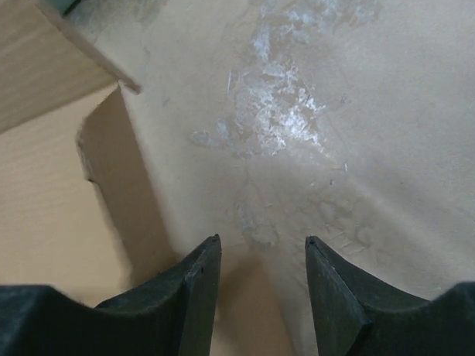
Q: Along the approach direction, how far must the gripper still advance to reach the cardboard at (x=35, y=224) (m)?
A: 0.024 m
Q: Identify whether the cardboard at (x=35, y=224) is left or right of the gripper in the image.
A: left
